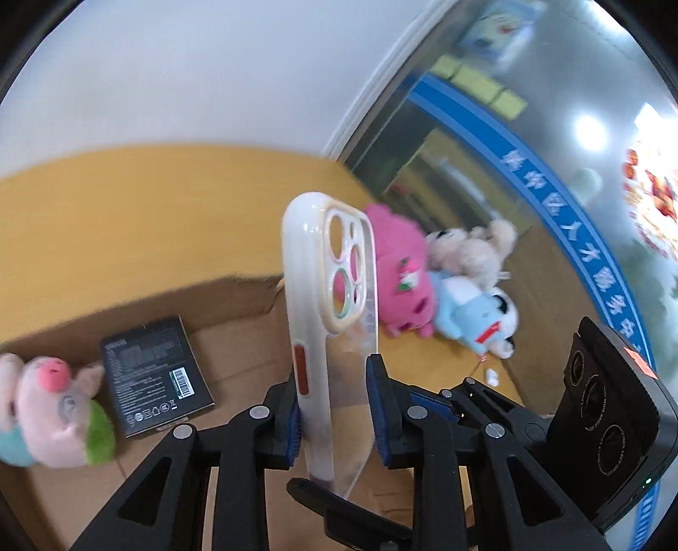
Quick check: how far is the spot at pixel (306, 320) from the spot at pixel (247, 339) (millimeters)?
~259mm
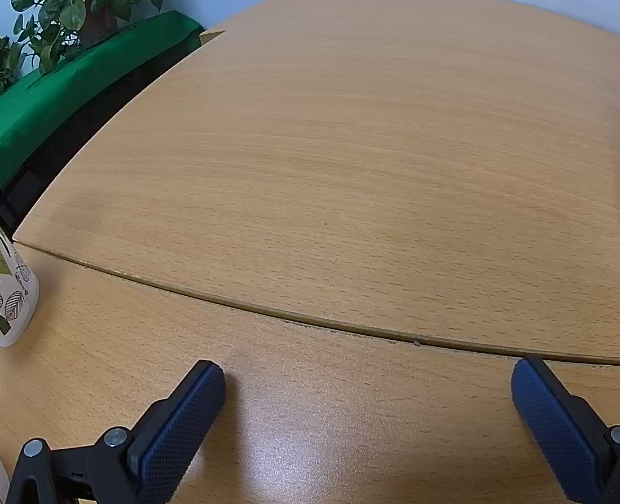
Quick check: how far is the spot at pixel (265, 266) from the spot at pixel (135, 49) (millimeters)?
~855mm
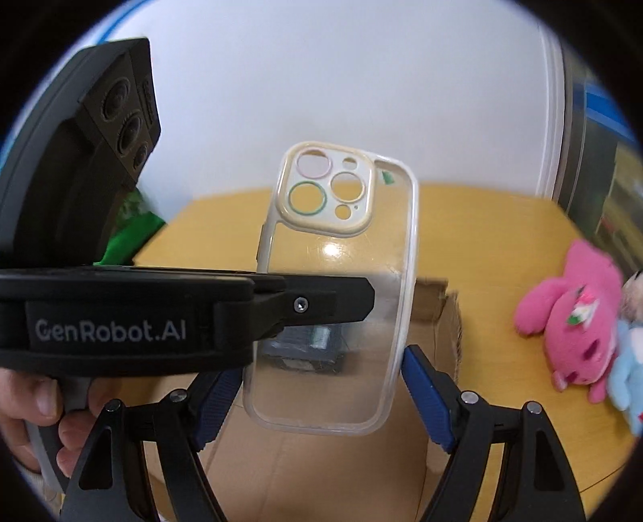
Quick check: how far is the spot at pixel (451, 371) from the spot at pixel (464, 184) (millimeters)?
~642mm
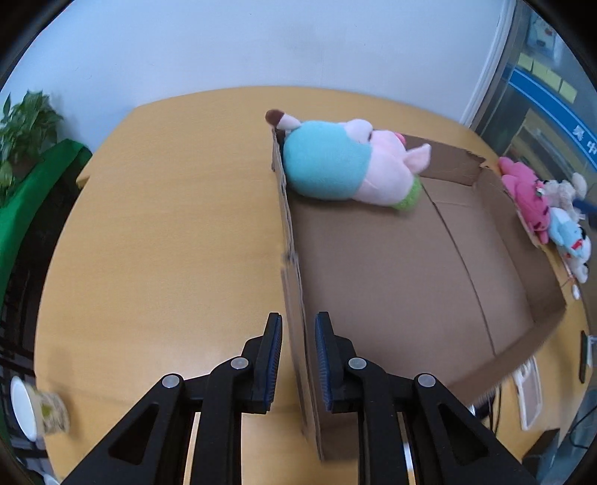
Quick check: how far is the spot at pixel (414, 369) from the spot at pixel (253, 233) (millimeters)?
~254mm
